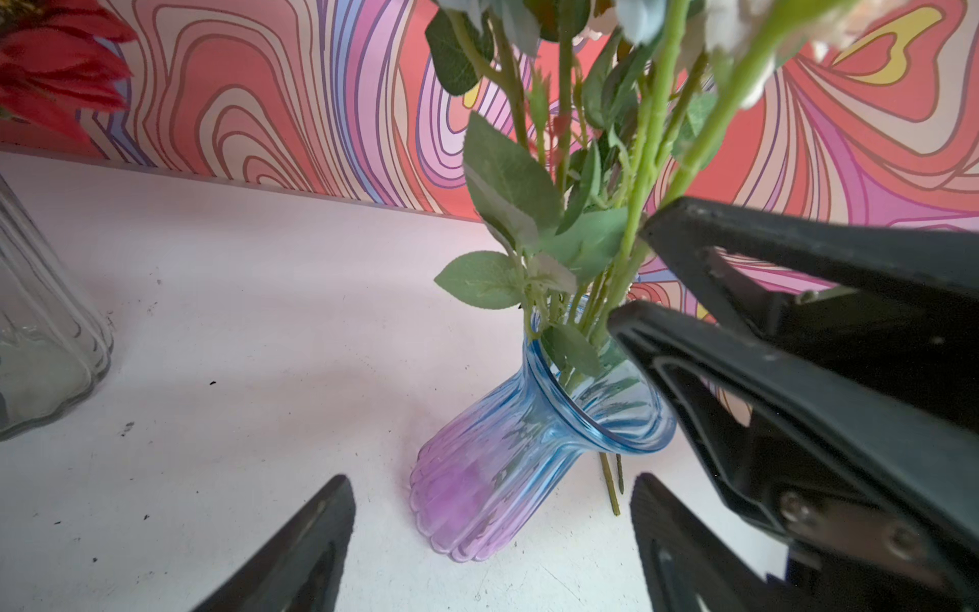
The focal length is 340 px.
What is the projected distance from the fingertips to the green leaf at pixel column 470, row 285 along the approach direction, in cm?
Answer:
7.4 cm
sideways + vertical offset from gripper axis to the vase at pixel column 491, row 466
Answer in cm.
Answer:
right 0.1 cm, then down 10.6 cm
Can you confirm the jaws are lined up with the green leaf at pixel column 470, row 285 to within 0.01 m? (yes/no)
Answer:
no
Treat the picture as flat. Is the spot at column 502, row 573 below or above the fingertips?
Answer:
below
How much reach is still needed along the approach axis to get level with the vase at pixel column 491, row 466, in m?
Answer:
0.096 m
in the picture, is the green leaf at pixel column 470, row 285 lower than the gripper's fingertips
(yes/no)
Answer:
no
